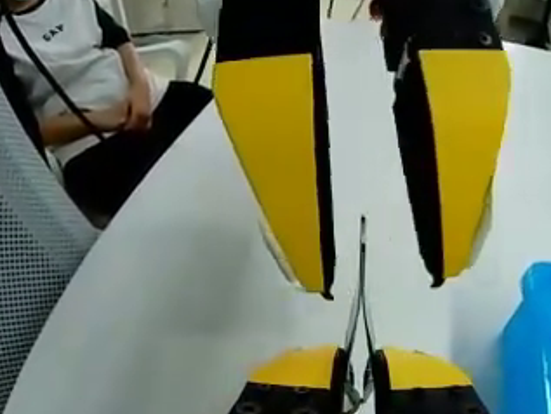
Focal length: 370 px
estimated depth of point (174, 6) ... 3.016 m
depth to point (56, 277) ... 0.232 m
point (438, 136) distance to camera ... 0.067 m
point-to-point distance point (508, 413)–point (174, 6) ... 3.660 m
